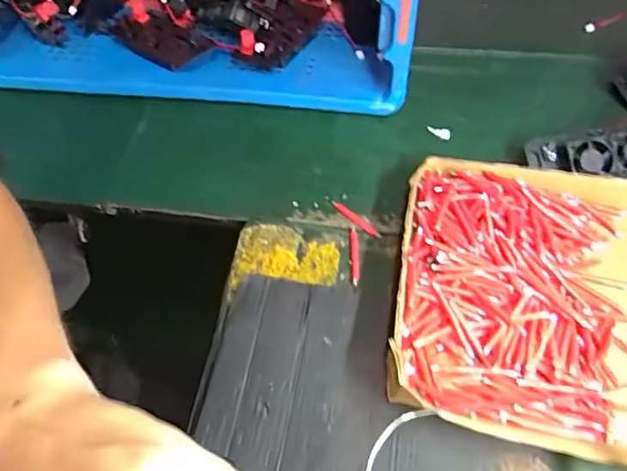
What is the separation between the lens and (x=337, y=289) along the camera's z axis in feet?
1.450

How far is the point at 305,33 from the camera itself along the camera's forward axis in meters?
0.600

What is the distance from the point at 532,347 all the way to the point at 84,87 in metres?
0.549

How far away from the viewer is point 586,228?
1.486ft

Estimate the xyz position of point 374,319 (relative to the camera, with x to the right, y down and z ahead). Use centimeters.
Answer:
(5.0, 6.9, 41.9)

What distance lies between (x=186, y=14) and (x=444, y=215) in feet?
1.369

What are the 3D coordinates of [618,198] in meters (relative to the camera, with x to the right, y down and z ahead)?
(0.278, -0.033, 0.465)

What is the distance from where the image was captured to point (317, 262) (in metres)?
0.460

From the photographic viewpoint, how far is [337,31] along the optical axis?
0.641 meters

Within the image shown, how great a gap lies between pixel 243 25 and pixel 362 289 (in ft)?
1.105

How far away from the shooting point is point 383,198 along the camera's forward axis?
1.614 ft

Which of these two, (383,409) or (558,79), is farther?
(558,79)

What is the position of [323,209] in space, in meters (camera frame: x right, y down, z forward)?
(0.010, -0.025, 0.496)

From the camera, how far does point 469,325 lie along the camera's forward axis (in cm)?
39.2

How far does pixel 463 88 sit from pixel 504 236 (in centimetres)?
22.5

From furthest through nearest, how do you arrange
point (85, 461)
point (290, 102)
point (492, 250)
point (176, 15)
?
1. point (176, 15)
2. point (290, 102)
3. point (492, 250)
4. point (85, 461)

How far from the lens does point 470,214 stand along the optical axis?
17.34 inches

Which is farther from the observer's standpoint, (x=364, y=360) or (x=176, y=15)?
(x=176, y=15)

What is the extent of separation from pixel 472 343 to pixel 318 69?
0.357 m

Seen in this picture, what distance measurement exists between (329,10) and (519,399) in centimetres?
50.8

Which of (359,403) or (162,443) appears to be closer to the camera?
(162,443)

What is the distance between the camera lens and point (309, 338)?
0.417 meters

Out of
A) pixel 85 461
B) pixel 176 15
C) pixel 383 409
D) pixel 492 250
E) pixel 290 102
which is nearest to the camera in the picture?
pixel 85 461
